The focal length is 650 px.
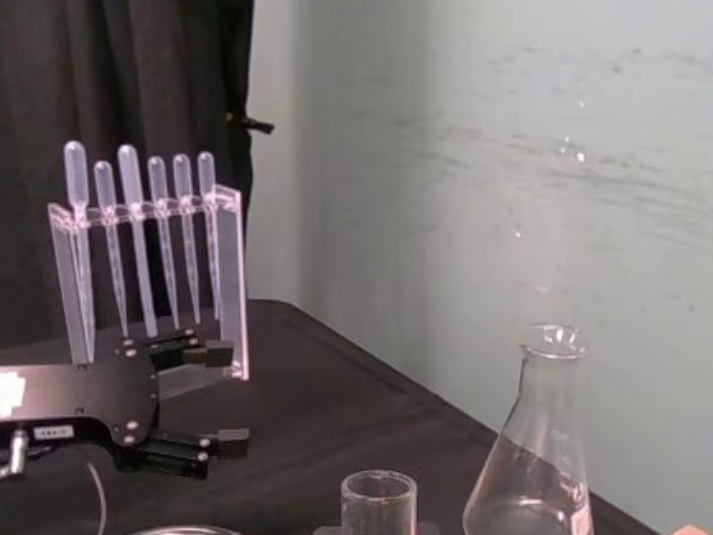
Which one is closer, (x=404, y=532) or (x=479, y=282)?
(x=404, y=532)

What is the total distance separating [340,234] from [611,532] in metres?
0.885

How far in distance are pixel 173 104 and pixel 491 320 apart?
0.531m

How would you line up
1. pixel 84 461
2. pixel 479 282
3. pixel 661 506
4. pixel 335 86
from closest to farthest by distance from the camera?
pixel 84 461 → pixel 661 506 → pixel 479 282 → pixel 335 86

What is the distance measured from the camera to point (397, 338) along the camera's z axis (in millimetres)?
1150

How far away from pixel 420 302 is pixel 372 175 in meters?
0.238

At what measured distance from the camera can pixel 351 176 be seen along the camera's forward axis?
3.926 feet

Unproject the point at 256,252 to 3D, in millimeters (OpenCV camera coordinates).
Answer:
(-250, -35, 1615)

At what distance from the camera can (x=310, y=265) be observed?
1390 millimetres

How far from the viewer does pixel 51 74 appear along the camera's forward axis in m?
1.015

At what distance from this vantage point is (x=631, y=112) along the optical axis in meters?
0.708

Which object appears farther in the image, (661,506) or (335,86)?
(335,86)

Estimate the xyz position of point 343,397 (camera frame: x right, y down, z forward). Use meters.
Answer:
(-0.013, 0.127, 0.622)

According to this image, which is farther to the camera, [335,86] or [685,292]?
[335,86]

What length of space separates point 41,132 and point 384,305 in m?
0.639

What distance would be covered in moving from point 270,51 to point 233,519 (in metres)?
1.124

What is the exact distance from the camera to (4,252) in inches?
44.13

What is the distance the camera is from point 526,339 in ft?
1.271

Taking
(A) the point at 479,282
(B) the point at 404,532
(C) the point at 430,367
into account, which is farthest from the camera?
(C) the point at 430,367

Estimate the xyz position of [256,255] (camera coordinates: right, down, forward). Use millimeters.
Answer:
(-251, -27, 1619)

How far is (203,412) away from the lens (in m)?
0.597

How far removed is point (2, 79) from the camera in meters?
1.047

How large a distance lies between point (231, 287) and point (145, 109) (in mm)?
377
